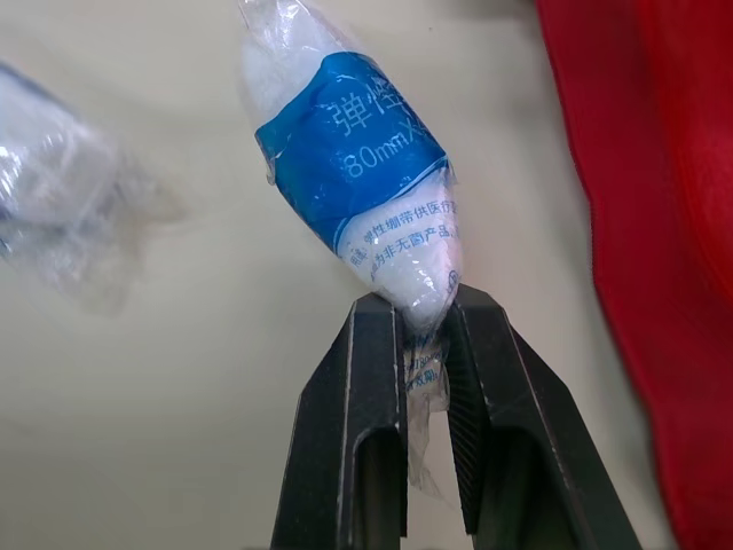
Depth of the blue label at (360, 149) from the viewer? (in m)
approx. 0.089 m

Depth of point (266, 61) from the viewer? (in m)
approx. 0.098 m

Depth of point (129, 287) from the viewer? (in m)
approx. 0.112 m

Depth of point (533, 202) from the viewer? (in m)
approx. 0.139 m

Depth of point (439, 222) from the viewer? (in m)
approx. 0.085 m

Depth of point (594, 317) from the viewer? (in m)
approx. 0.131 m

